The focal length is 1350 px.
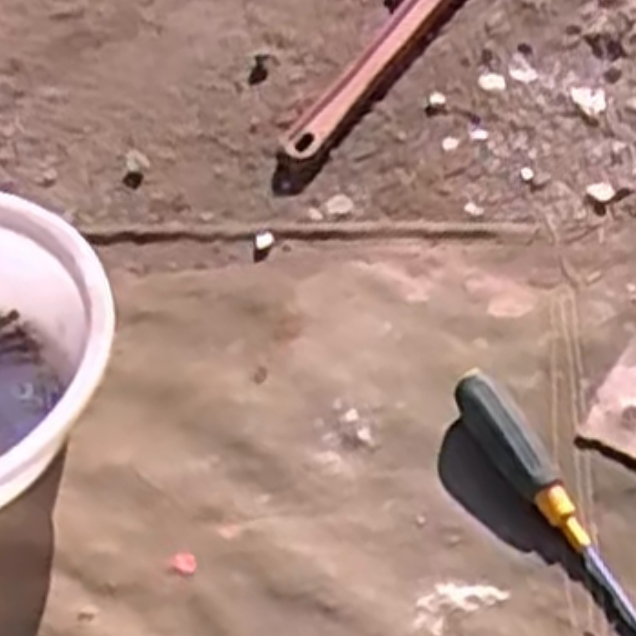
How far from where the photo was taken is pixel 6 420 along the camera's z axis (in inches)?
34.66

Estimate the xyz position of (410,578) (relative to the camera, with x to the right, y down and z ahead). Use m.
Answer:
(0.053, 0.150, 0.767)

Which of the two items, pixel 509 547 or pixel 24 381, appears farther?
pixel 24 381

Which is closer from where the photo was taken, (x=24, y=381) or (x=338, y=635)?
(x=338, y=635)

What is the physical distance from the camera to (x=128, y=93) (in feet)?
3.494

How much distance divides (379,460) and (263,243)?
0.201 meters

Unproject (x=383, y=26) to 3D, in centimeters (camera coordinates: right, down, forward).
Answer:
(5.0, -21.6, 102.3)

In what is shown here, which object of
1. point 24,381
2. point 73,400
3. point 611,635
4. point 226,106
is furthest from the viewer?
point 226,106

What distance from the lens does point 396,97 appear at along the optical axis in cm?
99.3

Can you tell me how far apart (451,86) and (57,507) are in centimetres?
41.3

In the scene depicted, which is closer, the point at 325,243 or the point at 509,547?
the point at 509,547

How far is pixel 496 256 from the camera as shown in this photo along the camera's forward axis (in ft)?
2.967

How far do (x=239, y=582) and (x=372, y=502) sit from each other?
92 mm

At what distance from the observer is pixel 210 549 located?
0.800 meters

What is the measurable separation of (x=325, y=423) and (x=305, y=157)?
232mm

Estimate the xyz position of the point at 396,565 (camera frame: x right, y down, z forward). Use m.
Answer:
(0.045, 0.144, 0.773)

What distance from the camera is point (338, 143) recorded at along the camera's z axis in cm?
98.6

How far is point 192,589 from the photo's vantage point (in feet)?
2.572

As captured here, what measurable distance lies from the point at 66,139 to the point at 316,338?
0.298 metres

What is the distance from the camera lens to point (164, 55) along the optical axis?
1.088 metres

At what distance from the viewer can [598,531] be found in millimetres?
764

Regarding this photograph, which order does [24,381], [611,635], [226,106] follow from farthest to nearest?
1. [226,106]
2. [24,381]
3. [611,635]

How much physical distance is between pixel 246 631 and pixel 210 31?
50.9 cm
